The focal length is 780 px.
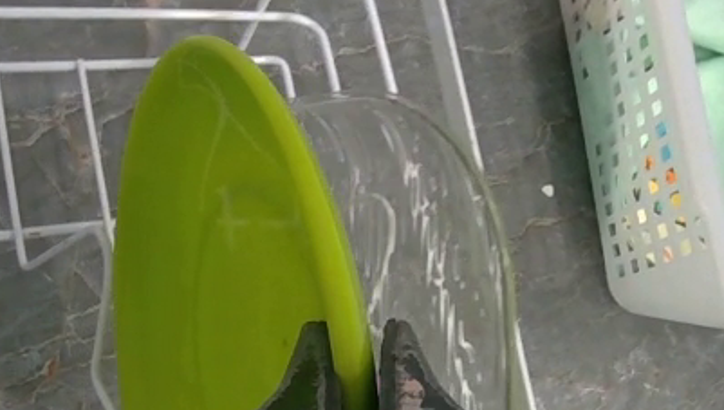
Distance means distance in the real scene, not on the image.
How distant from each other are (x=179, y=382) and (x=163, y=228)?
42 millimetres

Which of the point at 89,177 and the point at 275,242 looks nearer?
the point at 275,242

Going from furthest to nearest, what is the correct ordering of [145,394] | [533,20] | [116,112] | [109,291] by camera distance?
[533,20]
[116,112]
[109,291]
[145,394]

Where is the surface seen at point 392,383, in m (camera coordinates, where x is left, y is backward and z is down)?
(-0.004, -0.108, 0.025)

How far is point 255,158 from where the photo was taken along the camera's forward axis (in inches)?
6.87

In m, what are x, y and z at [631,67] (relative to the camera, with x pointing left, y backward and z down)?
(-0.123, -0.357, -0.062)

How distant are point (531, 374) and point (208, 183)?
0.733ft

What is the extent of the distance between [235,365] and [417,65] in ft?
0.754

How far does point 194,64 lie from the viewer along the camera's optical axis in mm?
175

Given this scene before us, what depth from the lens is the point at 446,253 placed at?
205 millimetres

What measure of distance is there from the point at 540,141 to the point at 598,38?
58 millimetres

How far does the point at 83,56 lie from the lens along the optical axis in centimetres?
31.5

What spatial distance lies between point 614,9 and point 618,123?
0.175 ft

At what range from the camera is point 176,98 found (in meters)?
0.193

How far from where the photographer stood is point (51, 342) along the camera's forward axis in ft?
0.923

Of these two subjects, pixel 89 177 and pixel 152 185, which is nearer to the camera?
pixel 152 185

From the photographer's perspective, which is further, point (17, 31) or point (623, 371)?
point (623, 371)

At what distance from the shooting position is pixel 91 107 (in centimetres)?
31.1

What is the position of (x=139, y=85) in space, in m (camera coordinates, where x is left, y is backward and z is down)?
(0.090, -0.322, -0.048)

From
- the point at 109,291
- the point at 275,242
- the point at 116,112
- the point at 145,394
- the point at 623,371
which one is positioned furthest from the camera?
the point at 623,371

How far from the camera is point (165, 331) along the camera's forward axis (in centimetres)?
21.8

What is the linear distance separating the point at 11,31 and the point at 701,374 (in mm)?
369

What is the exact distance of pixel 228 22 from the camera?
0.349 metres
